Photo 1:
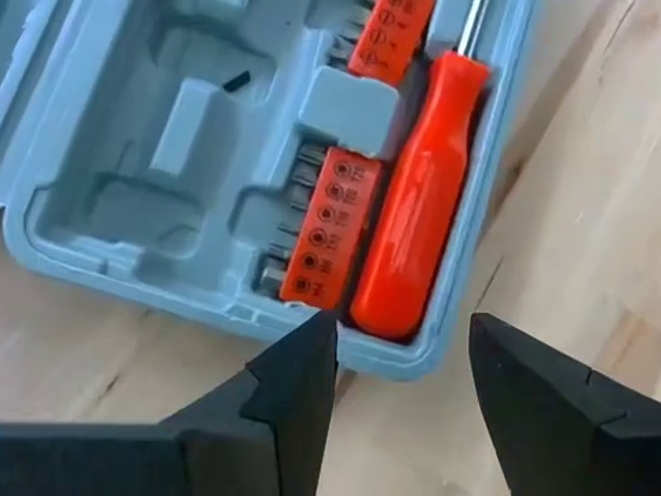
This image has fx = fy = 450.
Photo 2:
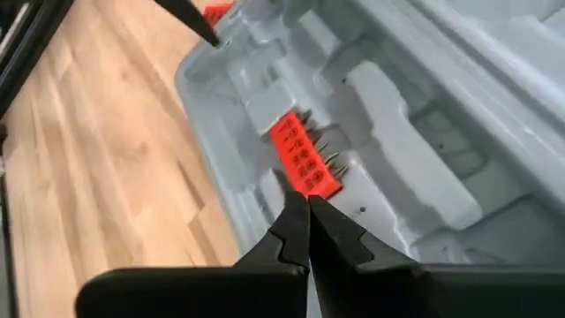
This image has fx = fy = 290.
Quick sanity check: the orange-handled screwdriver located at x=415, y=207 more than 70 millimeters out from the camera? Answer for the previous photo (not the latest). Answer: Yes
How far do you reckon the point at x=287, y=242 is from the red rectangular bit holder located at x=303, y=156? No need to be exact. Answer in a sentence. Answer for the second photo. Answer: Measured point to point, the point at x=287, y=242 and the red rectangular bit holder located at x=303, y=156 are 86 millimeters apart.
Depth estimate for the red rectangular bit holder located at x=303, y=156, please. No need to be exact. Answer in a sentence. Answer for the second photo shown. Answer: The red rectangular bit holder located at x=303, y=156 is at a depth of 151 millimeters.
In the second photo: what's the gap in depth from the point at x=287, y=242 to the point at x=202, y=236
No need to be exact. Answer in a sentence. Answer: The depth gap between the point at x=287, y=242 and the farther point at x=202, y=236 is 118 millimeters.
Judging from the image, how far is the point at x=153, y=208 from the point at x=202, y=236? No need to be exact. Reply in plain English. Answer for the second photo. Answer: Straight-line distance, the point at x=153, y=208 to the point at x=202, y=236: 56 millimeters.
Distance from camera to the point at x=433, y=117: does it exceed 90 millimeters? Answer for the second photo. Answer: Yes
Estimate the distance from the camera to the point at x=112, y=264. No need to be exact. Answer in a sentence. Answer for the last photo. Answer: The range from the camera to the point at x=112, y=264 is 227 millimeters.
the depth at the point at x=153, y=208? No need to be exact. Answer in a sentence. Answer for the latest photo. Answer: Seen from the camera, the point at x=153, y=208 lies at a depth of 217 millimeters.
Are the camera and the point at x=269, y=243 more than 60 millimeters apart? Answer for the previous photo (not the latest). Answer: Yes
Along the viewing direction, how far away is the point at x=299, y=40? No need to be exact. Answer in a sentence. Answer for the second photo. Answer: In camera coordinates, the point at x=299, y=40 has a depth of 179 millimeters.
